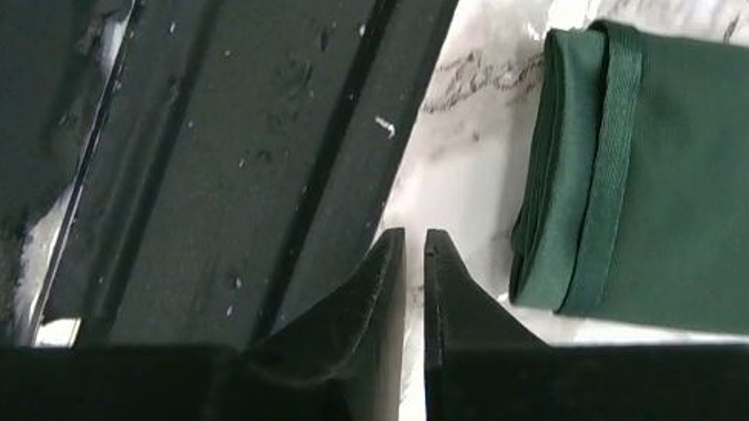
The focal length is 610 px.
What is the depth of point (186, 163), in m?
0.169
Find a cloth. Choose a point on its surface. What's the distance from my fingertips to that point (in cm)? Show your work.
Where the fingertips would meet: pixel (415, 244), depth ≈ 14.9 cm
Cloth: pixel (720, 188), depth ≈ 15.2 cm
Ahead = object depth − fingertip depth = 15.2 − 14.9 = 0.3 cm
Right of the fingertips ≈ 7.7 cm
Down from the fingertips ≈ -1.4 cm
Distance = √(ahead² + right² + down²) = √(0.3² + 7.7² + (-1.4)²) = 7.8 cm
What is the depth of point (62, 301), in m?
0.172
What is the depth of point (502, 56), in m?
0.170
